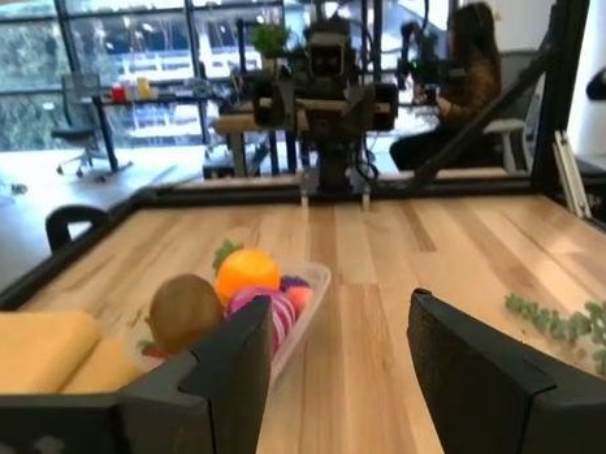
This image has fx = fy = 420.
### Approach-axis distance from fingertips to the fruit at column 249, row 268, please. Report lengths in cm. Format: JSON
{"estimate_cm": 21.5}

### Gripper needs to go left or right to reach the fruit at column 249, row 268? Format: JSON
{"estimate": "left"}

